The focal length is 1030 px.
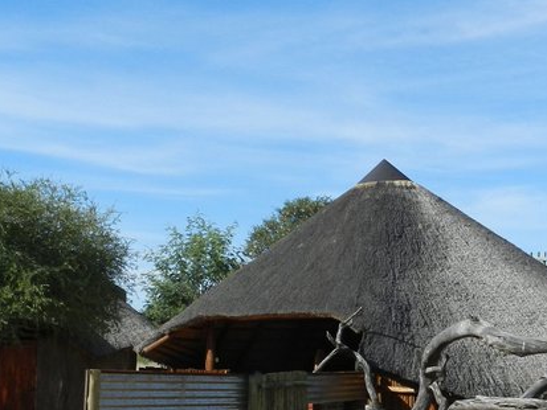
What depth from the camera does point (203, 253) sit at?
139 feet

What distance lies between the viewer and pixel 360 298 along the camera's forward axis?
17.5 metres

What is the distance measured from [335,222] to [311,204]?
106 feet

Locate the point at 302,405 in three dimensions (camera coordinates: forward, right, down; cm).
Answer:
(1542, 44, 302)

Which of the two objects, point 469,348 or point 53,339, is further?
point 53,339

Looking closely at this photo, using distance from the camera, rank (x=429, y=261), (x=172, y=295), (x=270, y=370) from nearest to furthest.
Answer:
(x=429, y=261) → (x=270, y=370) → (x=172, y=295)

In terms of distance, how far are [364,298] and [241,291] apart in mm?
2926

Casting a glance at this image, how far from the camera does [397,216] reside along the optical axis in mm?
19932

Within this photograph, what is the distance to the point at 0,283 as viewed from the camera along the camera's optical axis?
14.4 meters

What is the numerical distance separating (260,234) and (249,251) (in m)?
2.64

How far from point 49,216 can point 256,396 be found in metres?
4.23

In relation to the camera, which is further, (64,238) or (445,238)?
(445,238)

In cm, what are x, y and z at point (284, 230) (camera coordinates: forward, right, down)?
(5148, 53, 130)

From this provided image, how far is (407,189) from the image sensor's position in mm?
20927

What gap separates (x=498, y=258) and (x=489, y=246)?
17.5 inches

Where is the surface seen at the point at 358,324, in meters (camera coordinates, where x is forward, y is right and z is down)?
(17.08, 1.41, 1.99)

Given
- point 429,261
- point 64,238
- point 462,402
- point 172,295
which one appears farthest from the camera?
point 172,295

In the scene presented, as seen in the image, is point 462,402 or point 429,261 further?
point 429,261

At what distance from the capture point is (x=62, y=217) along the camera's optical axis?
617 inches

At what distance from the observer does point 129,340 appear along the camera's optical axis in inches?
961

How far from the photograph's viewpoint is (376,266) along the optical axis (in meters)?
18.4

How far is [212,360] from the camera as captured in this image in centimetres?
1993

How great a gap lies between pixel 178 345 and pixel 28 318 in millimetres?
7210
